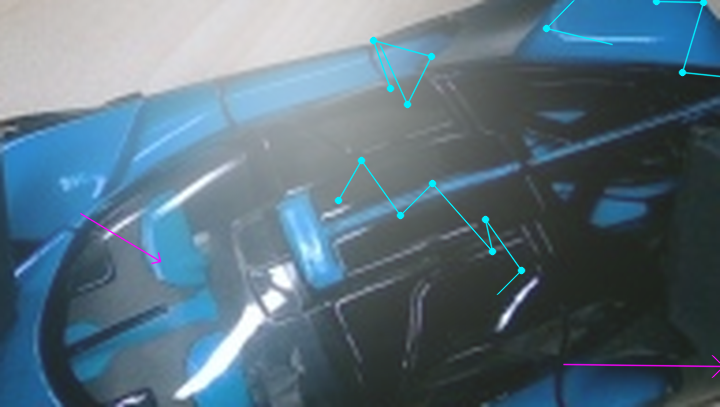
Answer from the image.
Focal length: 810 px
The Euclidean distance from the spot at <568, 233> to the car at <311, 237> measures 1.2 in.
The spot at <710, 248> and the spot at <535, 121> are 1.1 in apart.
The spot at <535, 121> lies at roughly 4.3 in from the camera.
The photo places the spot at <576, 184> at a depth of 4.1 in.
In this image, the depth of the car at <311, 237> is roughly 3.7 in.
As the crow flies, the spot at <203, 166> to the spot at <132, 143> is 0.4 in.
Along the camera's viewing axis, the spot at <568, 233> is 4.0 in out.
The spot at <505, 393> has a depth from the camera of 3.9 in.
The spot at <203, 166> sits 4.1 in from the camera.
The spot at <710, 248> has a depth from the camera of 3.5 in.
